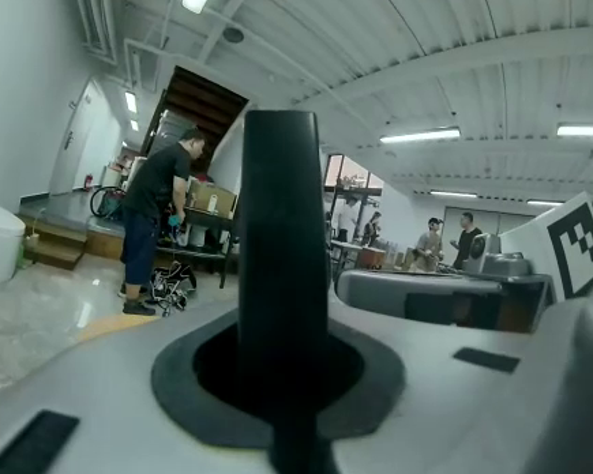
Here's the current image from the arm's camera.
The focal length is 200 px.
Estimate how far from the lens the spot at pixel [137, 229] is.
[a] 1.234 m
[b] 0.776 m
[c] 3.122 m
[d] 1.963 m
a
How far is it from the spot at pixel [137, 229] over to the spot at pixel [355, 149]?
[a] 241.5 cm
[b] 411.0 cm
b
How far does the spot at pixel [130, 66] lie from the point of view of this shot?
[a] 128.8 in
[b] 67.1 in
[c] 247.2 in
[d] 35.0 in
b
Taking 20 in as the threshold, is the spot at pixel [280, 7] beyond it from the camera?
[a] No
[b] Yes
b
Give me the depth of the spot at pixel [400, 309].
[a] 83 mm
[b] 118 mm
b
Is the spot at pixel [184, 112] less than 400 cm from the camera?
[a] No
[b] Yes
b
